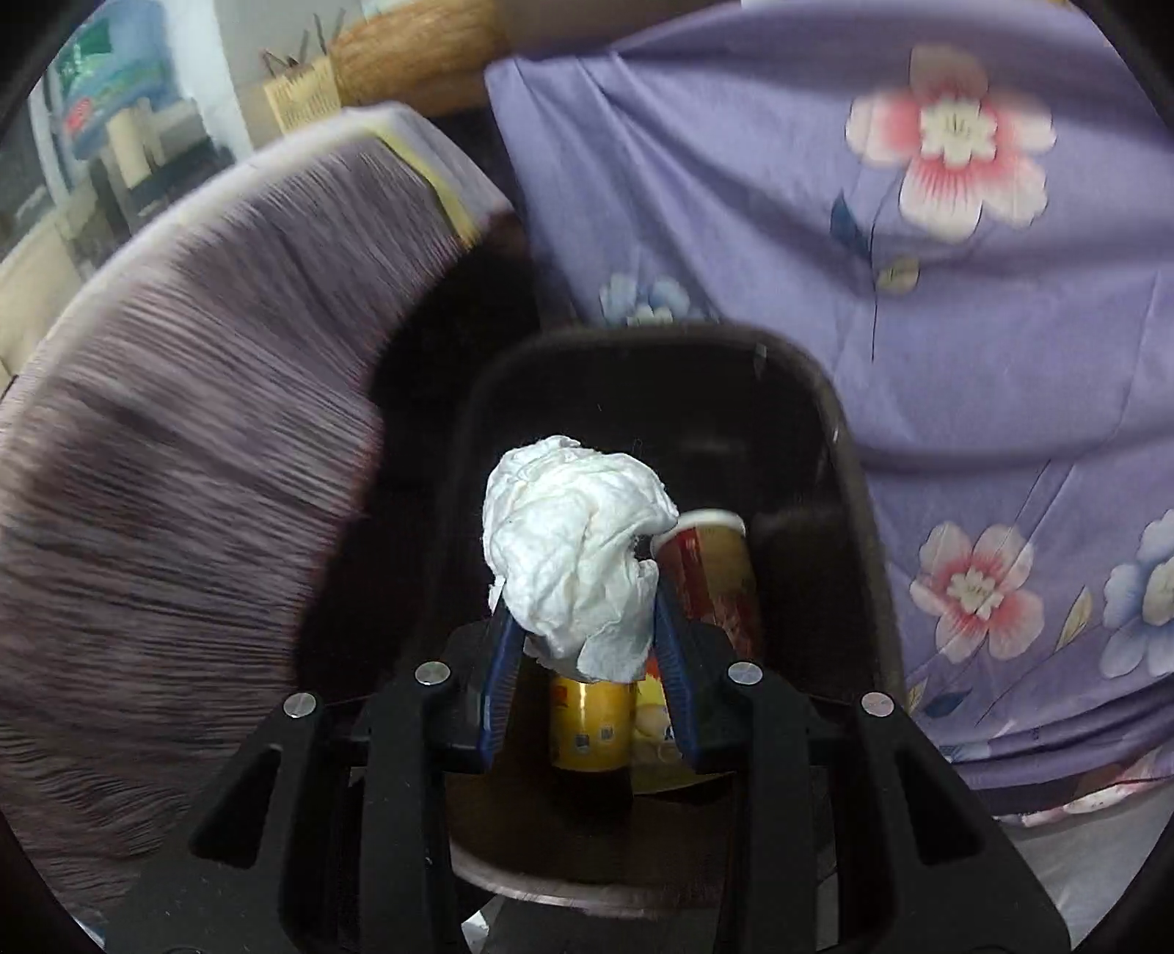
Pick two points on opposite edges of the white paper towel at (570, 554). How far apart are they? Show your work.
True span ≈ 6.0 cm
Edges: (547, 666), (592, 449)
Span in the image = √((592 − 547)² + (666 − 449)²) = 222 px
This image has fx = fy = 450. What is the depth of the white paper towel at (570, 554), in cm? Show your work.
Depth = focal length × true span / span in the image = 450 × 6.0 / 222 = 12.2 cm
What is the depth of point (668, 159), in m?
0.33
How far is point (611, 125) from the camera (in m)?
0.33
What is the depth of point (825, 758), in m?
0.06
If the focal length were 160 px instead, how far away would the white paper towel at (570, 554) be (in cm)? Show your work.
Depth = focal length × true span / span in the image = 160 × 6.0 / 222 = 4.3 cm
